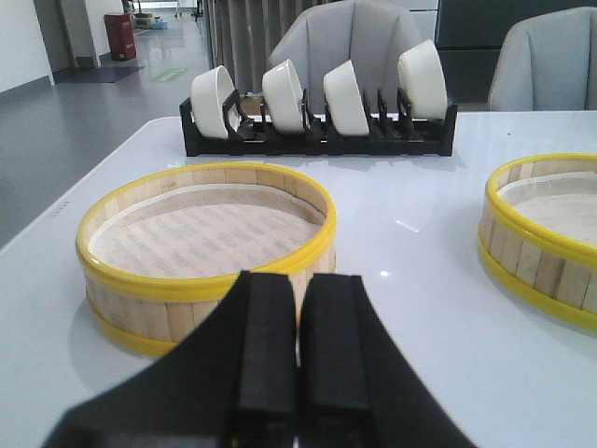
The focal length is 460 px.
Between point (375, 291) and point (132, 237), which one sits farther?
point (132, 237)

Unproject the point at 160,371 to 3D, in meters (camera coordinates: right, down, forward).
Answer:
(-0.022, 0.027, 0.074)

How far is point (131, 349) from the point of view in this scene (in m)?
0.348

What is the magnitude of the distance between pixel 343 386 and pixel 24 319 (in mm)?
389

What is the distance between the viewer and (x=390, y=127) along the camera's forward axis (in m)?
0.745

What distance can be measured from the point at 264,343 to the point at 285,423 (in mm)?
17

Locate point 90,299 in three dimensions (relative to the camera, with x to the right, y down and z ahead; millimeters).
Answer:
(-167, 77, 369)

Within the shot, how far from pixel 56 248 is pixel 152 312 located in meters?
0.214

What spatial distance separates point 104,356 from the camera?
0.343 m

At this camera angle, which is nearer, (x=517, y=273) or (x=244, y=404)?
(x=244, y=404)

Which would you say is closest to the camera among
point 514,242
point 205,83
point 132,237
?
point 514,242

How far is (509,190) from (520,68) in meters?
0.612

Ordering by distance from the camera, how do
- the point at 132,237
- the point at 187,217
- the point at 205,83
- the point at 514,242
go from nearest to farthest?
1. the point at 514,242
2. the point at 132,237
3. the point at 187,217
4. the point at 205,83

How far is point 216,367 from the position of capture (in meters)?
0.076

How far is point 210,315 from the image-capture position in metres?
0.092

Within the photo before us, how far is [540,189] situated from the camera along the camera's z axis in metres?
0.489

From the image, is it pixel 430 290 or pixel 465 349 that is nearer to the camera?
pixel 465 349

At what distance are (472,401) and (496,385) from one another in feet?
0.078

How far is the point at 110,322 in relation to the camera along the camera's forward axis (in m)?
0.353

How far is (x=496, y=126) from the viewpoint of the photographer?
80.0 cm

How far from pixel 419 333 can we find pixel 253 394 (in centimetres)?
30.4

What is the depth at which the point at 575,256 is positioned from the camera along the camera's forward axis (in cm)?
33.5

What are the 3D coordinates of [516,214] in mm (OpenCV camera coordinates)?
(177, 9, 376)
